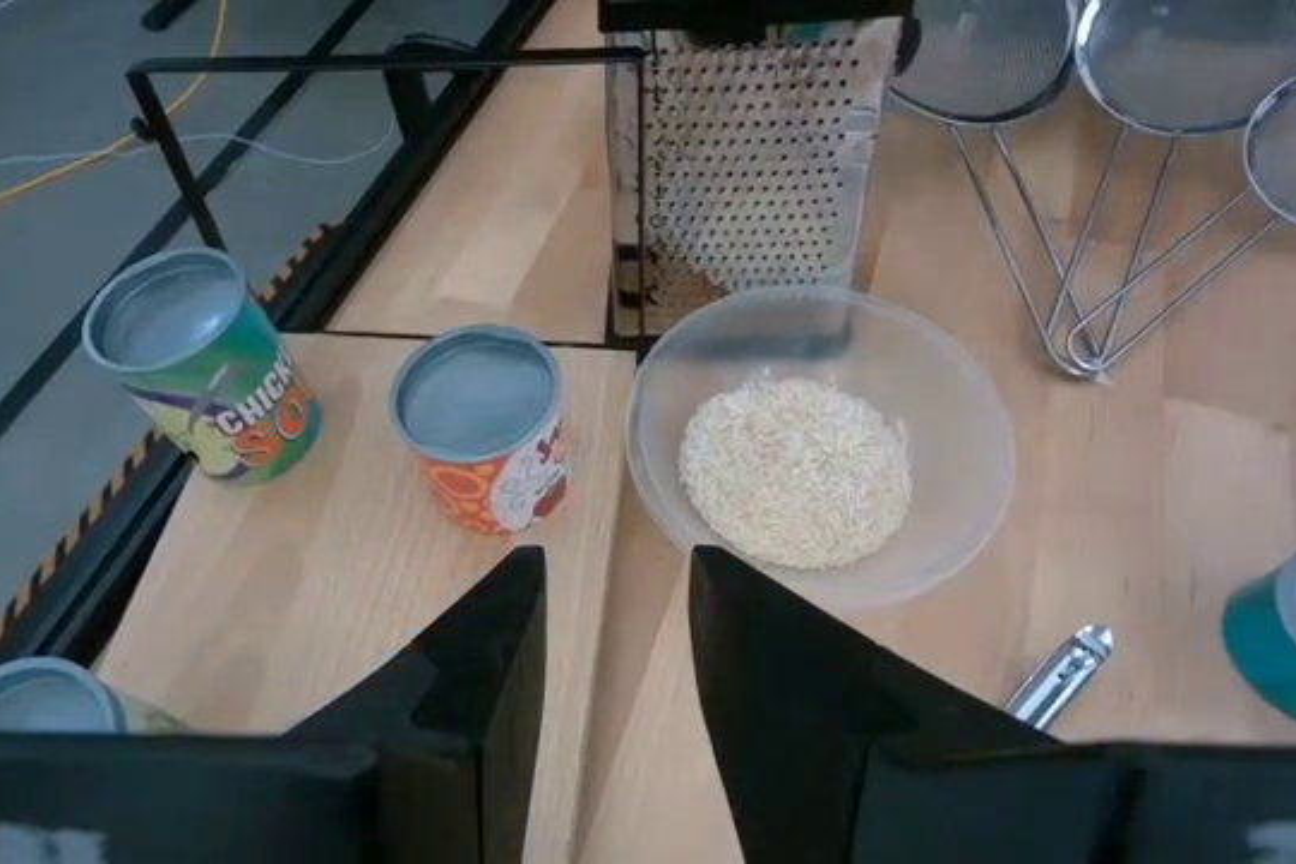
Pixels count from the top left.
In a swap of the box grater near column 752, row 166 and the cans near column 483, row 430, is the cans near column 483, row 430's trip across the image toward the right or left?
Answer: Right
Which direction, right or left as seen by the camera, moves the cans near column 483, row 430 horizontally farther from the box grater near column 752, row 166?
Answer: Left
